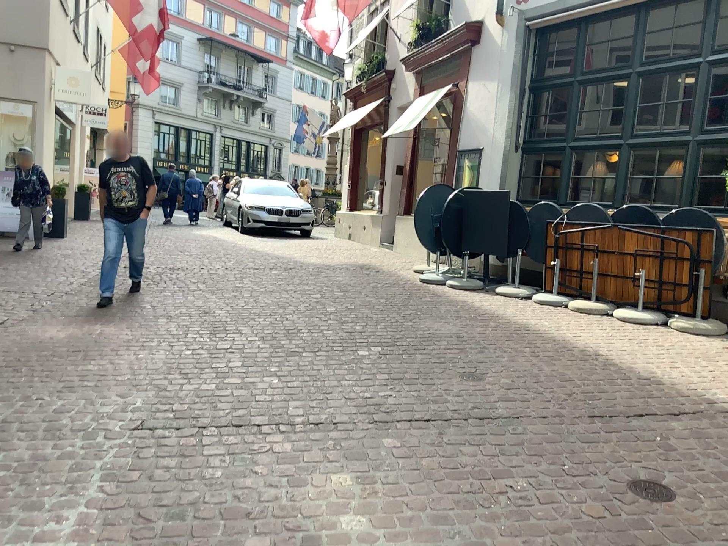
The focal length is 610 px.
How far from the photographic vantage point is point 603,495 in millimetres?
2469

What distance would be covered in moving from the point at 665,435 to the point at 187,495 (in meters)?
2.34

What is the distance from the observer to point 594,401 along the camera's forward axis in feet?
11.6

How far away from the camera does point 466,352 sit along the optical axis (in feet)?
14.6

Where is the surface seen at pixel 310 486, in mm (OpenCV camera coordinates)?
(-198, 877, 2492)

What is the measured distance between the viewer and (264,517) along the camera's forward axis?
2264mm

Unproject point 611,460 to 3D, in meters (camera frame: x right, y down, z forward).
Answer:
(1.16, 0.86, 2.77)

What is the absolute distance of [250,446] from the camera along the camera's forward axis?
2.83 m

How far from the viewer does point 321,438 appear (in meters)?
2.94

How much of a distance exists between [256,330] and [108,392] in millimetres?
1584

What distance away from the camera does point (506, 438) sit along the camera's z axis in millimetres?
2988

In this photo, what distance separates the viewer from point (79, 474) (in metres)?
2.52

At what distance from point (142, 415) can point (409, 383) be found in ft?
5.12

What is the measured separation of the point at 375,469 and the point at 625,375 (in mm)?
2177

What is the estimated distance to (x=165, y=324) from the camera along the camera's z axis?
4.89 m

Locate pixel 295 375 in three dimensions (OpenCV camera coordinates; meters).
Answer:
(-0.40, 0.65, 3.83)

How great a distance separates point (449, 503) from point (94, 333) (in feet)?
10.6
